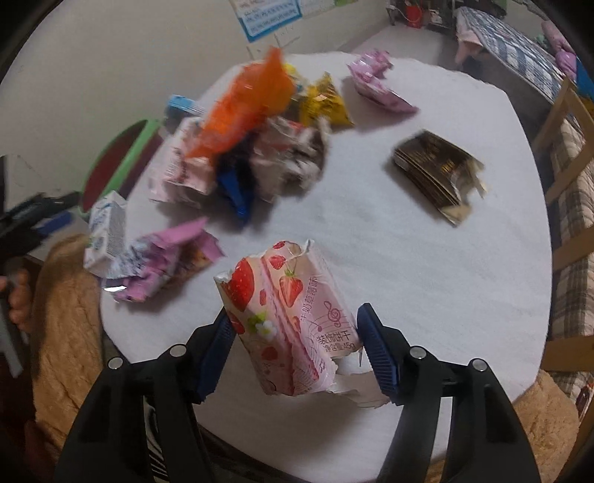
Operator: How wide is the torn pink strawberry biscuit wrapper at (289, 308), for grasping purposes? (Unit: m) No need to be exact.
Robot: 0.05 meters
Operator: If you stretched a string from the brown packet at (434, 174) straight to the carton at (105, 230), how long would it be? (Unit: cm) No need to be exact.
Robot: 37 centimeters
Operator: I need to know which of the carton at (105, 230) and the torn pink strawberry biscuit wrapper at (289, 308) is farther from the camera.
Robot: the carton
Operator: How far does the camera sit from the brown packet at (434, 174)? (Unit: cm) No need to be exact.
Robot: 15 centimeters
